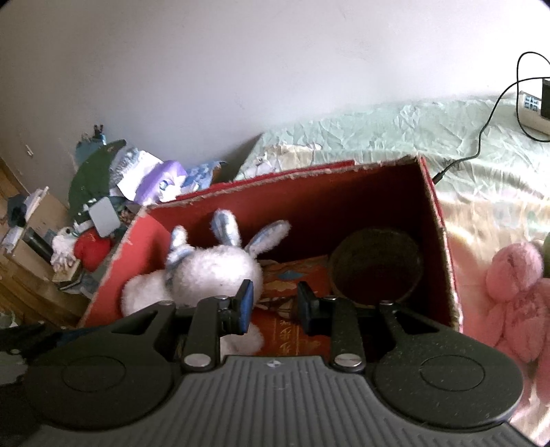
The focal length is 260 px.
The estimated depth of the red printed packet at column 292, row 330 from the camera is 19.9 centimeters.
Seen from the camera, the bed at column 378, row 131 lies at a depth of 42.8 centimeters.
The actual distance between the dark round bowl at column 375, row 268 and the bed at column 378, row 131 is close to 30.8 centimeters.
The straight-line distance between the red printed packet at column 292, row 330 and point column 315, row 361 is 15.2 centimeters.
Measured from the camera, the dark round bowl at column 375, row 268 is 22.7 centimeters away.
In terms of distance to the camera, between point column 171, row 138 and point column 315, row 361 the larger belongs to point column 171, row 138.
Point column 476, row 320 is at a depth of 17.0 centimeters.
